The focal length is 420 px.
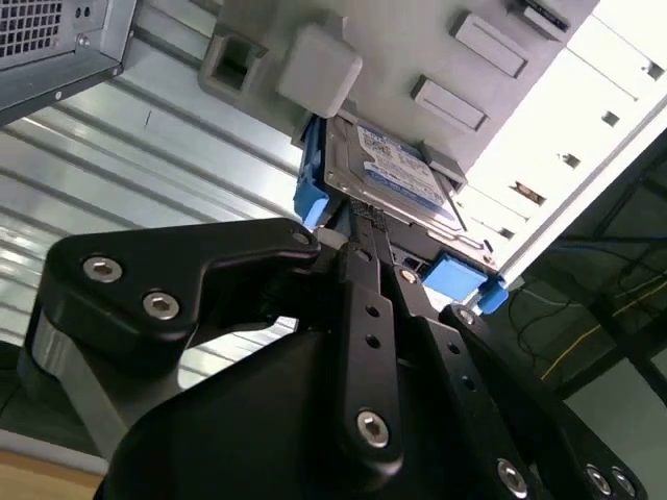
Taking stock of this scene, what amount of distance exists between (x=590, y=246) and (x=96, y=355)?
1451mm

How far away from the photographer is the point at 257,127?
325 millimetres

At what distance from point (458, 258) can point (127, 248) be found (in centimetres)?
16.0

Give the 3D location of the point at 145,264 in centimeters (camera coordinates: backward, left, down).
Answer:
(-7.6, 3.4, 0.3)

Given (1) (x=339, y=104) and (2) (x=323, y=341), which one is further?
(1) (x=339, y=104)

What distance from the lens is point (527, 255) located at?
389 millimetres

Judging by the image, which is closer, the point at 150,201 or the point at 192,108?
the point at 192,108

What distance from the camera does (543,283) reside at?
1418 mm

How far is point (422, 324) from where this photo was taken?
0.10 metres

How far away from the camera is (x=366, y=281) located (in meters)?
0.11

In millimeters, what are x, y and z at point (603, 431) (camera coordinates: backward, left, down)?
(-1562, -1042, 703)

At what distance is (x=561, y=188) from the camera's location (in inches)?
13.87

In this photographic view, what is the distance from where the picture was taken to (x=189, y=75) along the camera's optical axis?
303 millimetres

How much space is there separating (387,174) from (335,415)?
179mm

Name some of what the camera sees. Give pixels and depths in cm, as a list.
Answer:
- disk [391, 168]: 24.1 cm

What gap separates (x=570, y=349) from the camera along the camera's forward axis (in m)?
1.59

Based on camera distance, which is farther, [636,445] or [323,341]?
[636,445]

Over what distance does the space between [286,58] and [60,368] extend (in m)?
0.14
